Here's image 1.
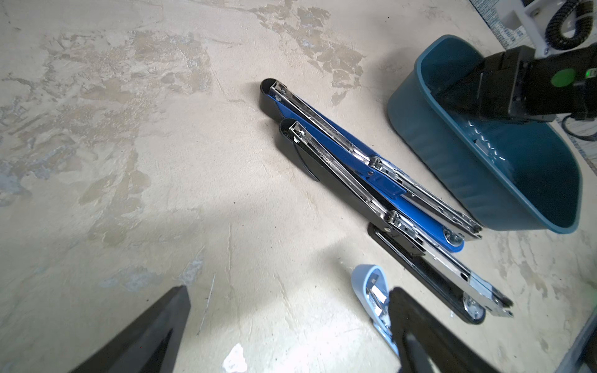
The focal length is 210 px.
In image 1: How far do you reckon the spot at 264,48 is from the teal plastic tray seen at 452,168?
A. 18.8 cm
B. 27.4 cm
B

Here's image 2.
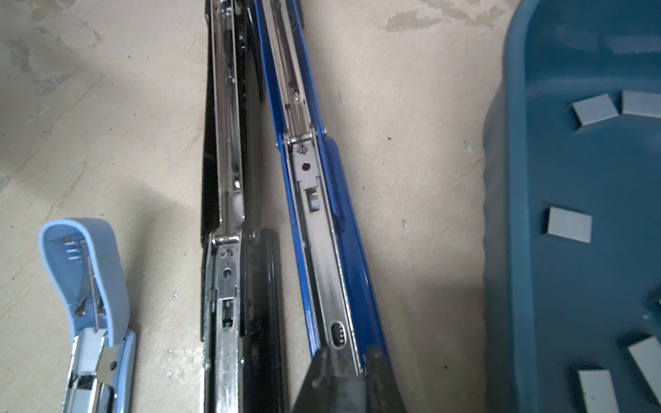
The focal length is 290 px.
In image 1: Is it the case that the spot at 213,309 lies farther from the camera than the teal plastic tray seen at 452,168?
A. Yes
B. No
B

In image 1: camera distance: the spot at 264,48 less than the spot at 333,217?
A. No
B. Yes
A

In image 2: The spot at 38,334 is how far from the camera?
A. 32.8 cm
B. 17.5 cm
B

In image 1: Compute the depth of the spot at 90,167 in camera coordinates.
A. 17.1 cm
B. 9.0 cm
A

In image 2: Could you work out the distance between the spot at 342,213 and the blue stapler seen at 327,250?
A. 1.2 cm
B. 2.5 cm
B

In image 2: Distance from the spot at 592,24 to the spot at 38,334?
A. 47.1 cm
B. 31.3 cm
B

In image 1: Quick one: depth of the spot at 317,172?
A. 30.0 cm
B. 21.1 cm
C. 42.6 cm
B

